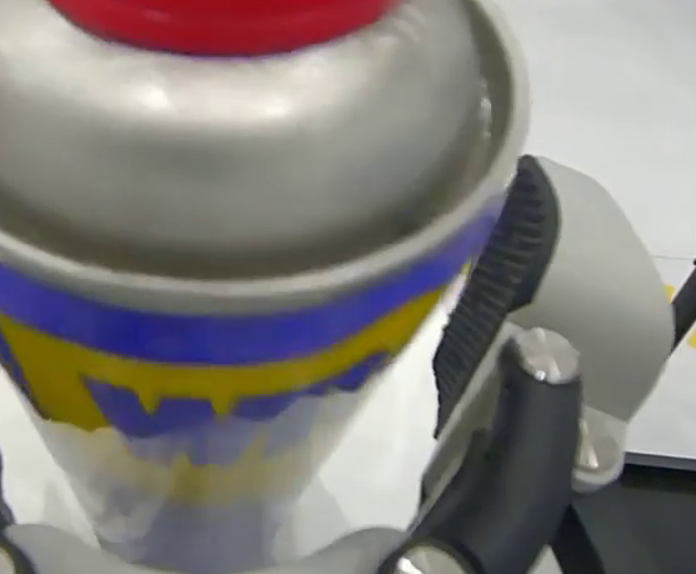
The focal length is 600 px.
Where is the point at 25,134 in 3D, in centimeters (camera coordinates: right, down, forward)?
(-3.2, -1.5, 5.3)

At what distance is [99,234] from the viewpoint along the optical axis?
5.7cm

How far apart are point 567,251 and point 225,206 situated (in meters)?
0.055

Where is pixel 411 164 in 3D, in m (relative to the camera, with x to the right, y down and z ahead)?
(0.007, -0.013, 0.066)

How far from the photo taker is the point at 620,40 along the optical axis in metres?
1.887

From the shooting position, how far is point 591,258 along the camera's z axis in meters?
0.091

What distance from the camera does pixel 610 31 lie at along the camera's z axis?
1.921 metres

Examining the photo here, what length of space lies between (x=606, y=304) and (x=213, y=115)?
6.2cm

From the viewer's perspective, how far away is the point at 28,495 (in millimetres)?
172

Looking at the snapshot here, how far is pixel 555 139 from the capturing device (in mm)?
1484

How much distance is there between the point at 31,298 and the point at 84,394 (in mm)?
20

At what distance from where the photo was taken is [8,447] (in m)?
0.179

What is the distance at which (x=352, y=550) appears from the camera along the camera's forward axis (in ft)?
0.225

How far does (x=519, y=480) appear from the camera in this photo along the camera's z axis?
0.076 m

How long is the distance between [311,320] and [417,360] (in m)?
0.159

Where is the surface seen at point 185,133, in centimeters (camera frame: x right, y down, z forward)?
(-1.6, -1.4, 5.4)

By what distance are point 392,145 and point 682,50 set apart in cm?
216.9

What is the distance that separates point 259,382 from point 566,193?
57mm
